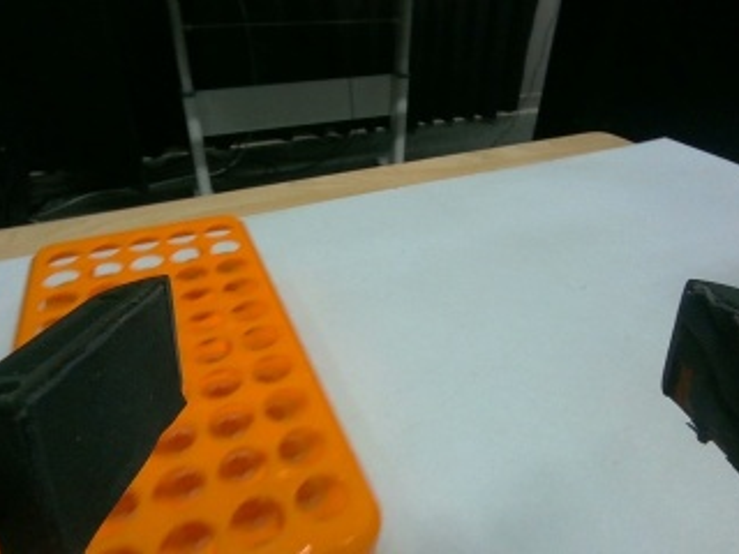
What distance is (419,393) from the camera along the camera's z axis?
27.9 centimetres

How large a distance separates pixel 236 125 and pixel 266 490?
1728mm

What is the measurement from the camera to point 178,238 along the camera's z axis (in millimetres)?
325

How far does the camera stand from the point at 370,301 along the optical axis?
34.7 centimetres

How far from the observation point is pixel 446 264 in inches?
15.25

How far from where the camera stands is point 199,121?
167.3 centimetres

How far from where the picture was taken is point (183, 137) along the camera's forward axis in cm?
203.1

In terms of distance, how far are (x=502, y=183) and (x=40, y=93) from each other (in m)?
1.660

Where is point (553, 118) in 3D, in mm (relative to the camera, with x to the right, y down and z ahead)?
(564, -485, 1529)

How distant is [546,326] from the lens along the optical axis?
12.97 inches

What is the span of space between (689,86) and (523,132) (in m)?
1.495

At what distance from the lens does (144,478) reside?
7.13 inches

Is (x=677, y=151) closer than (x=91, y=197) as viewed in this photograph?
Yes

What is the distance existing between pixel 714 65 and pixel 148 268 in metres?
1.183

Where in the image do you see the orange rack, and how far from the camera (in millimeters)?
(220, 382), 222 millimeters

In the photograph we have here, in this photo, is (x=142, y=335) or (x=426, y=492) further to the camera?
(x=426, y=492)

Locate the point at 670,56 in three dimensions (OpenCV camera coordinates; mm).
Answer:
(675, -494, 1107)

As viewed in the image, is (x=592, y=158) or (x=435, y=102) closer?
(x=592, y=158)
